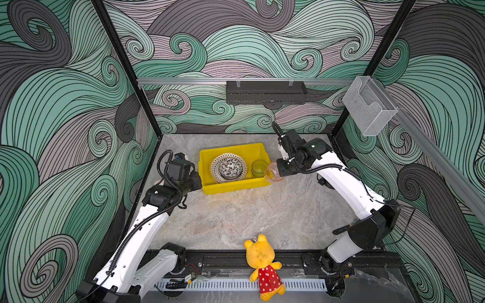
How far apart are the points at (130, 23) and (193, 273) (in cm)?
106.1
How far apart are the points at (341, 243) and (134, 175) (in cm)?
98.7
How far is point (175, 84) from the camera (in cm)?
100.6
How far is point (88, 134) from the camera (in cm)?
69.1
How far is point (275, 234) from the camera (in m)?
0.834
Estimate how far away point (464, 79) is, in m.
0.551
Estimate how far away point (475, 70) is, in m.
0.528
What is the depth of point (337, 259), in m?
0.620
